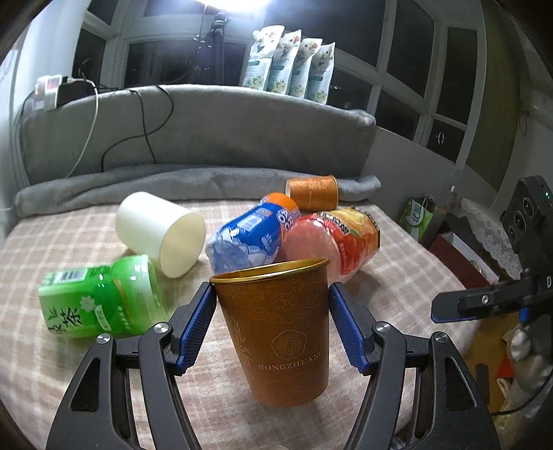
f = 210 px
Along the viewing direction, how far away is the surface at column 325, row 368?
104 mm
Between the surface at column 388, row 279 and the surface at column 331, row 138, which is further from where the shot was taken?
the surface at column 331, row 138
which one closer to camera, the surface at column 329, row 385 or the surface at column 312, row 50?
the surface at column 329, row 385
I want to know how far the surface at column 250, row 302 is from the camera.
92 mm
